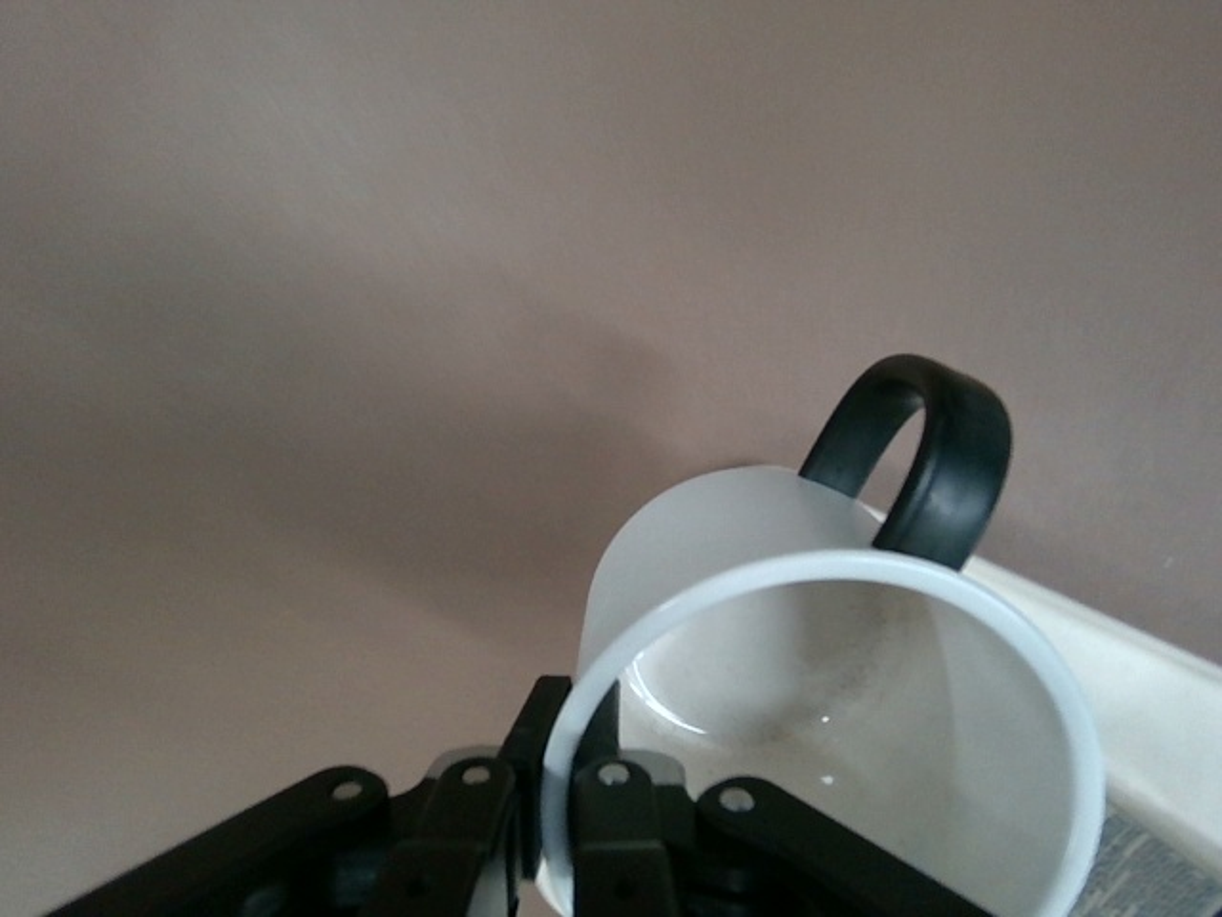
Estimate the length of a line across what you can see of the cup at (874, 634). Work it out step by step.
True size ~ 7.6 cm
Opposite edges: (582, 632), (1041, 636)
Size in the image = sqrt((1041 - 582)**2 + (636 - 632)**2) = 459 px
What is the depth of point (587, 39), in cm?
29.3
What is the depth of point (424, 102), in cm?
29.9
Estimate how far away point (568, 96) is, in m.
0.30
